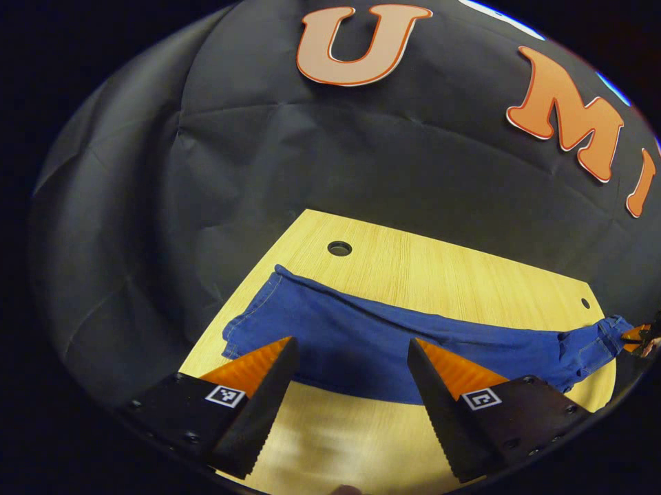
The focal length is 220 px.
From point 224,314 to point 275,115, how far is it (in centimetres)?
45.7

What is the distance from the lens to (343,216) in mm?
557

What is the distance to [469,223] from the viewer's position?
0.437 metres

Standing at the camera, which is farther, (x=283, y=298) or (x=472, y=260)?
(x=472, y=260)

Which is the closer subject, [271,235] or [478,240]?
[478,240]

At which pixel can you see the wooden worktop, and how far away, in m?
[425, 268], 0.405 m

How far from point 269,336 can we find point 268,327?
0.017 metres

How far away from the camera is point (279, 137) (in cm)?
43.7

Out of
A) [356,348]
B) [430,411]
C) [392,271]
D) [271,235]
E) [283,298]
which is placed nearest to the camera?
[430,411]

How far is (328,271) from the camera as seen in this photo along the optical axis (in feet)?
1.230

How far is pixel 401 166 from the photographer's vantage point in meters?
0.408

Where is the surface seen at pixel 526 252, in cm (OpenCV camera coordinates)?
(51.6, 1.3, 41.3)

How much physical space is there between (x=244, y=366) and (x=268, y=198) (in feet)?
1.696

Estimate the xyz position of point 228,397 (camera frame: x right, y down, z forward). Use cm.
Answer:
(-4.5, 7.0, 6.4)

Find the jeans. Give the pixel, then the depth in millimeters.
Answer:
(356, 337), 264 millimeters

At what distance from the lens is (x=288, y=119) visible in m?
0.403

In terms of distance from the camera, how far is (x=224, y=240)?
22.59 inches

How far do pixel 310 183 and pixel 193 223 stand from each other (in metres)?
0.342

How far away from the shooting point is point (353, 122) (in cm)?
37.1
